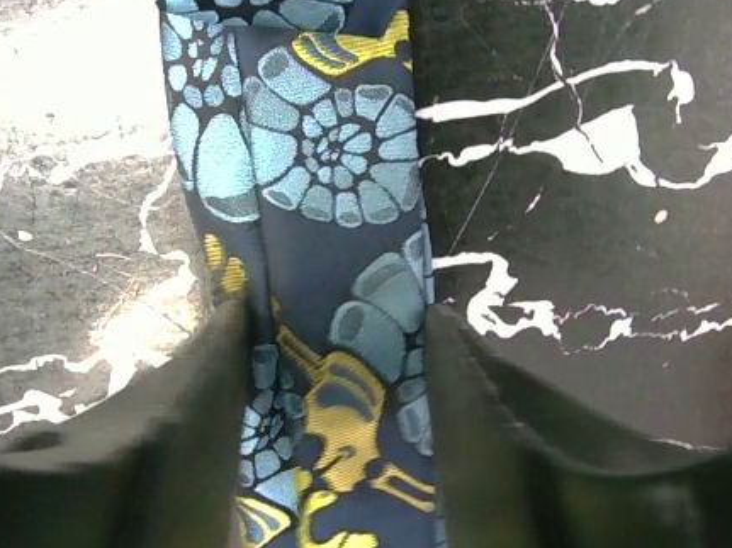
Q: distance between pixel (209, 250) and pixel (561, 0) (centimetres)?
about 8.7 cm

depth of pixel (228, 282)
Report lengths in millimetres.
about 138 mm

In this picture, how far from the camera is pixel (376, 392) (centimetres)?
about 14.2 cm

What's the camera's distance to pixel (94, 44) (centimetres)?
about 12.7 cm

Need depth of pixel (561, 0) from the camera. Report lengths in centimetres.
about 13.0 cm

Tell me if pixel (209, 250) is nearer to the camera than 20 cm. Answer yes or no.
yes

